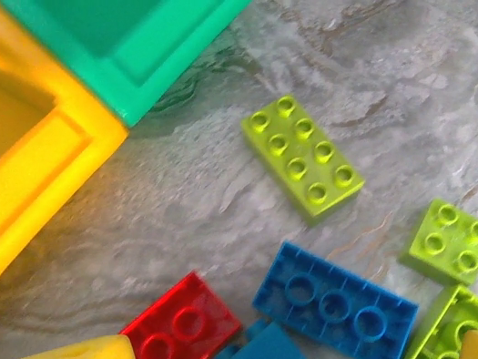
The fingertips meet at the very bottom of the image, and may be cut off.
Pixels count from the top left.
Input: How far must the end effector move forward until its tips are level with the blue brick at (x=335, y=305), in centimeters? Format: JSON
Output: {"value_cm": 5.6}
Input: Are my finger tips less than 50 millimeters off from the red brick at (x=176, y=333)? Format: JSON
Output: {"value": false}
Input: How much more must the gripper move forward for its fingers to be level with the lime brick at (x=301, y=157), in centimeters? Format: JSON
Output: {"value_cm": 10.4}
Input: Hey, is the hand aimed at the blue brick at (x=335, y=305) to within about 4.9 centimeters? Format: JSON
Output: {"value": true}
